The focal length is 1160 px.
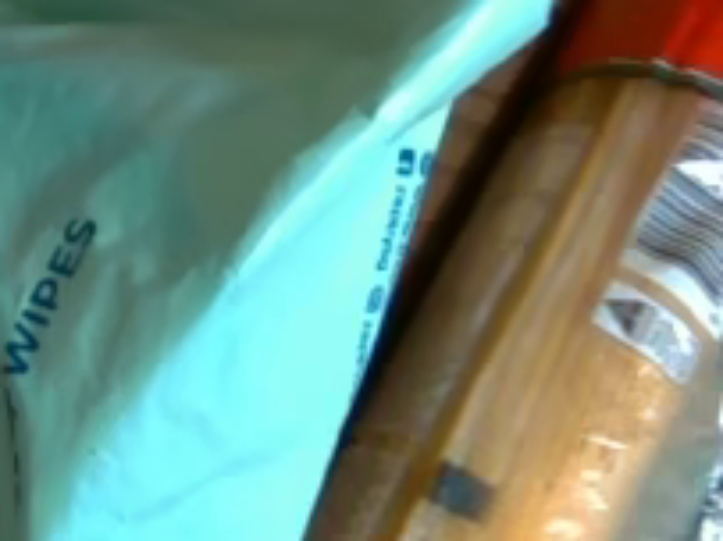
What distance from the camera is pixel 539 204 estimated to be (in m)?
0.25

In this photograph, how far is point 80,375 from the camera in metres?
0.07

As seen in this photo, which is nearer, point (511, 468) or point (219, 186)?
point (219, 186)

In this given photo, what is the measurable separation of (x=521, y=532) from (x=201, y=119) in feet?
0.50

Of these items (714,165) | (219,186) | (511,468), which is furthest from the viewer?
(714,165)

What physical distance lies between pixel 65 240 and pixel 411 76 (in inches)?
0.98

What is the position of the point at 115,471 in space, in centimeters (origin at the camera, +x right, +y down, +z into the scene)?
(-1.5, 1.2, 7.0)

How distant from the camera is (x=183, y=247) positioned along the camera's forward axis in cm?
7.3

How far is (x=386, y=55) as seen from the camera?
0.08 meters

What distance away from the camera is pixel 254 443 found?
3.01 inches

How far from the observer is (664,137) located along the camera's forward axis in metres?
0.25

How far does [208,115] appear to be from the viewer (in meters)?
0.08

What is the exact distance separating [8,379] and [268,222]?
0.065 ft

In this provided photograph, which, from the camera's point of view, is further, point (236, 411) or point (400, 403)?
point (400, 403)

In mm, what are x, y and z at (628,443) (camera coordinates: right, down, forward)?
(47, 32, 229)

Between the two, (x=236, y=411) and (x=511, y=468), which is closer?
(x=236, y=411)

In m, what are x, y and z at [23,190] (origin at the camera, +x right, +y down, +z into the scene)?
(-0.023, -0.006, 0.078)

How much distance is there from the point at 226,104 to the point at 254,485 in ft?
0.08

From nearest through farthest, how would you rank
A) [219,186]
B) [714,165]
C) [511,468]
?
1. [219,186]
2. [511,468]
3. [714,165]

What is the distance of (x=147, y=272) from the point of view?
7.3 centimetres

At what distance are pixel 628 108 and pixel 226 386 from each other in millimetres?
196

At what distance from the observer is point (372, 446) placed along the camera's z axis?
0.22 meters
